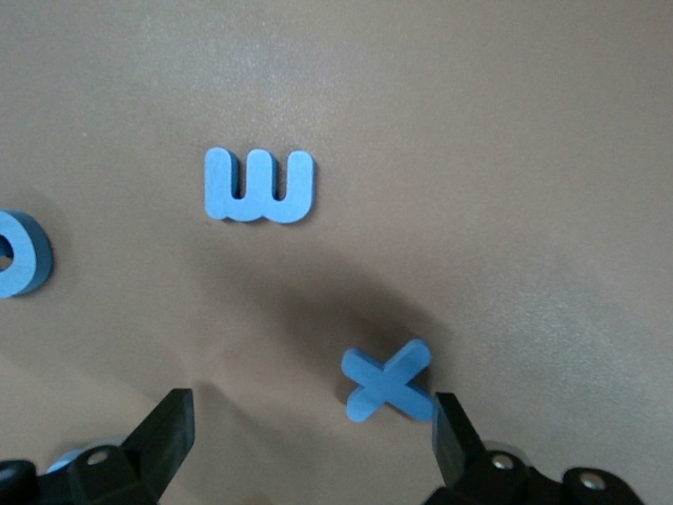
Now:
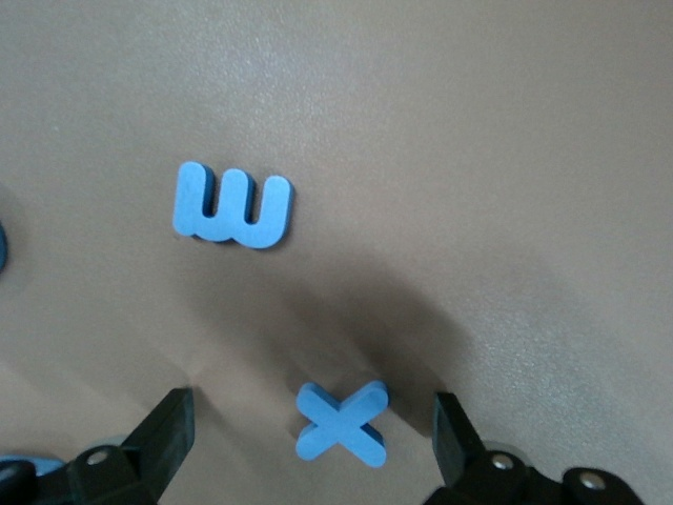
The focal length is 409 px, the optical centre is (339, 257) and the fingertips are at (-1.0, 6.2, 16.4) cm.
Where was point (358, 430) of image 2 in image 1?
[404, 387]
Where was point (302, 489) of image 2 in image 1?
[356, 452]
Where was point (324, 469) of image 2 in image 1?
[375, 430]
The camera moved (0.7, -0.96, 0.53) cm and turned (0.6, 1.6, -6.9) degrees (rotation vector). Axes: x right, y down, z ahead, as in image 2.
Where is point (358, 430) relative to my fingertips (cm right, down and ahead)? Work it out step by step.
In image 1: (404, 387)
Lens distortion: small
Corrected for the turn = (404, 387) rotated by (-0.6, -1.6, 6.9) degrees = (376, 397)
Parallax in y = 397 − 430 = -33 px
Pixels from centre = 397 − 257 = 140 px
Depth = (focal length × move down − pixels from centre × move ahead) / parallax = (409 × (-0.96) − 140 × 0.53) / (-33) = (-392.64 − 74.2) / (-33) = -466.84 / (-33) = 14.1 cm
Right of the camera = (x − centre x) × depth / focal length = (358 − 339) × 14.1 / 409 = 0.7 cm
Down from the camera = (y − centre y) × depth / focal length = (430 − 257) × 14.1 / 409 = 6.0 cm
From the fingertips = (right, down, depth) − fingertips = (0.7, 6.0, 14.1) − (-1.0, 6.2, 16.4) = (1.7, -0.2, -2.3) cm
Between the fingers? yes
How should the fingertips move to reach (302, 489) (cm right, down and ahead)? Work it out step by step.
In image 1: (356, 452)
Lens distortion: small
Corrected for the turn = (356, 452) rotated by (-0.6, -1.6, 6.9) degrees = (321, 457)
Parallax in y = 457 − 489 = -32 px
Pixels from centre = 457 − 257 = 200 px
Depth = (focal length × move down − pixels from centre × move ahead) / parallax = (409 × (-0.96) − 200 × 0.53) / (-32) = (-392.64 − 106) / (-32) = -498.64 / (-32) = 15.6 cm
Right of the camera ≈ -1.4 cm
Down from the camera ≈ 9.0 cm
From the fingertips = (right, down, depth) − fingertips = (-1.4, 9.0, 15.6) − (-1.0, 6.2, 16.4) = (-0.4, 2.8, -0.8) cm
Between the fingers? no
